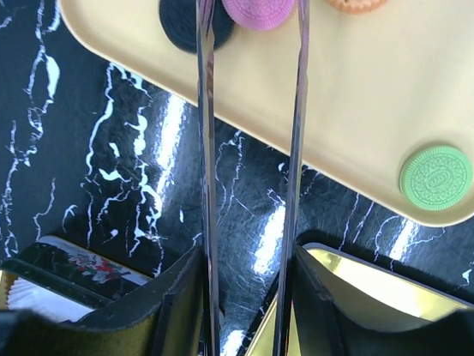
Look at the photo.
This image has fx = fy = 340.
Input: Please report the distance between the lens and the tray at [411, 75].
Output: 20.9 cm
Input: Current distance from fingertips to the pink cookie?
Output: 13.8 cm
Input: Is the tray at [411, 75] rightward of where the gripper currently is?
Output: yes
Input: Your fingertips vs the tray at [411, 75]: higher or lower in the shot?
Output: lower
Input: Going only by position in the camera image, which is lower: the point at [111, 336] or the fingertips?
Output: the point at [111, 336]
